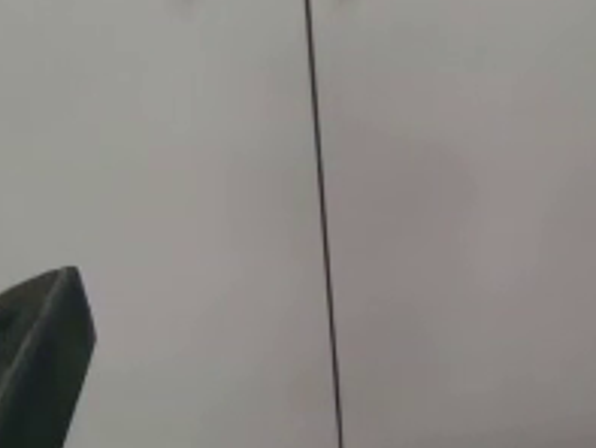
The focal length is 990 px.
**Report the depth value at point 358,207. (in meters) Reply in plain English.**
The estimated depth of point 358,207 from the camera is 0.605m.

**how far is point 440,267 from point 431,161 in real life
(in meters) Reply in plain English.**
The distance separating point 431,161 and point 440,267 is roughly 0.080m.

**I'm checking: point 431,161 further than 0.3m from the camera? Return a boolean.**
True

